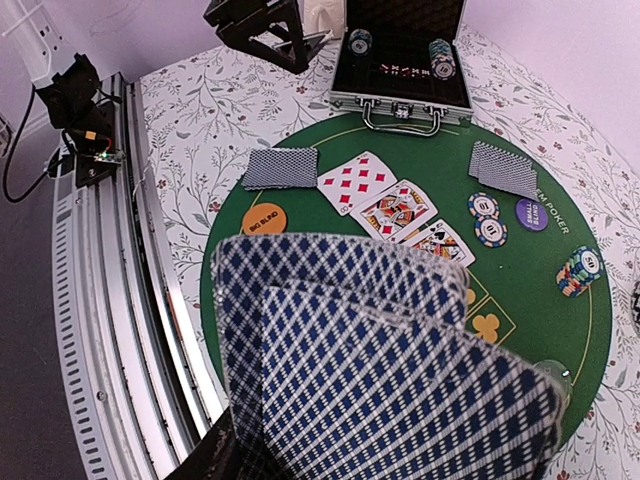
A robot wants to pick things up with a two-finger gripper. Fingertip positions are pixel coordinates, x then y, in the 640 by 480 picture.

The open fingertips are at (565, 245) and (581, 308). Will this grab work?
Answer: Yes

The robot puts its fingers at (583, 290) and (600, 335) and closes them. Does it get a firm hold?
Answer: No

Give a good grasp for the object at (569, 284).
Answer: [[559, 253], [587, 298]]

